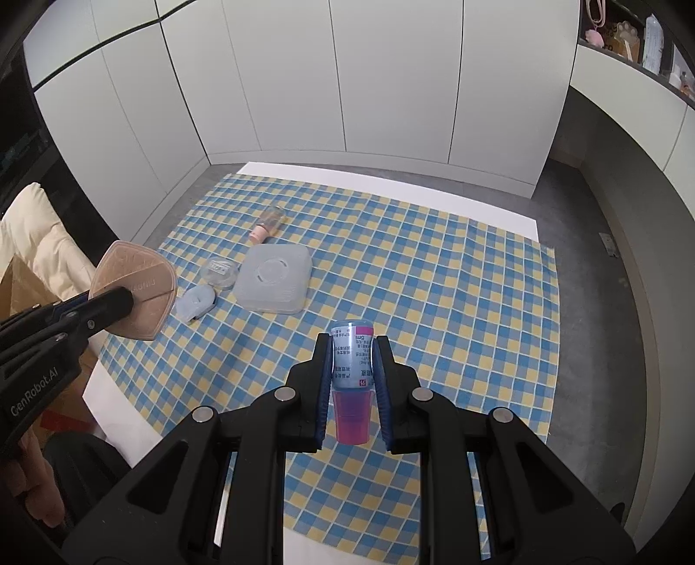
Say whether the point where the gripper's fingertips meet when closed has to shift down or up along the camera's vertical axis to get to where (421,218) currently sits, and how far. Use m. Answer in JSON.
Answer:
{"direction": "up", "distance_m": 0.113}

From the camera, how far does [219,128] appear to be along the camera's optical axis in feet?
3.892

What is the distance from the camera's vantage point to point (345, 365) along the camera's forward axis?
110mm

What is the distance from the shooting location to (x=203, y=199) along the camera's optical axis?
1.436 feet

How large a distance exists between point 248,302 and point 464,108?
1.025m

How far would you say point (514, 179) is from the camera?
98.4 cm

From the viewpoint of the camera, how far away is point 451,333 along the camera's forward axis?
25.9 centimetres

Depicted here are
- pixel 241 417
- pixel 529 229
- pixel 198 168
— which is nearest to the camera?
pixel 241 417

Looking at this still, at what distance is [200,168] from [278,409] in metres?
1.694

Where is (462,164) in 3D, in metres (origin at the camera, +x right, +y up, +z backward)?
(0.499, 0.482, -1.033)

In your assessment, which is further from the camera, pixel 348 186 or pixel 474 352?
pixel 348 186

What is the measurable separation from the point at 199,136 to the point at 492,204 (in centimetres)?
160.3

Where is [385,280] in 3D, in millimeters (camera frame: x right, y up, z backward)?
(42, -8, -304)

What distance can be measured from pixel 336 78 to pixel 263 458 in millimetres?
1158

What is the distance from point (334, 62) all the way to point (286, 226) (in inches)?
34.24

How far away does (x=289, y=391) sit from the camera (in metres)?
0.076

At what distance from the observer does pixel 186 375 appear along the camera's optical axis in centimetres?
25.1

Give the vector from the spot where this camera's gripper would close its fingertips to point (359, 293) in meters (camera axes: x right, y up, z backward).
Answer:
(0.010, 0.015, -0.168)

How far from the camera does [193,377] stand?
24.9cm

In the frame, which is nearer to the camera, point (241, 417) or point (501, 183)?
point (241, 417)

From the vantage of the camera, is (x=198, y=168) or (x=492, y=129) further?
(x=198, y=168)

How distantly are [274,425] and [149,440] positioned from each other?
0.298 metres

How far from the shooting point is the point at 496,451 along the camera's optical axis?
5.0cm

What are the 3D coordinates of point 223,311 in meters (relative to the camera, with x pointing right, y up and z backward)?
(-0.151, -0.045, -0.297)

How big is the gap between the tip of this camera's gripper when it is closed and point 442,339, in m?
0.161

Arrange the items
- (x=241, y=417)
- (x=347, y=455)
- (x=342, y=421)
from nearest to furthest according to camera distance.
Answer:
(x=241, y=417) < (x=342, y=421) < (x=347, y=455)

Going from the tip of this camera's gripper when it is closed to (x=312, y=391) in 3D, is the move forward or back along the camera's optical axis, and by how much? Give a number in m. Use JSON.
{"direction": "back", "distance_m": 0.049}
